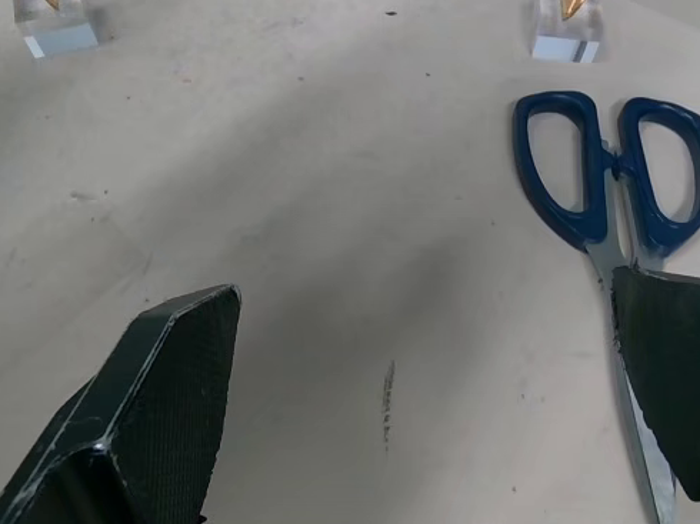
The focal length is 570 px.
Taking depth into account, the spot at pixel column 122, row 202 and the spot at pixel column 387, row 310 are 4.4 inches apart.
The spot at pixel column 359, row 140 and the spot at pixel column 519, row 60 sit about 3.7 inches from each other.
A straight line from the spot at pixel column 526, row 7 to the spot at pixel column 516, row 129 would be 3.8 inches long.
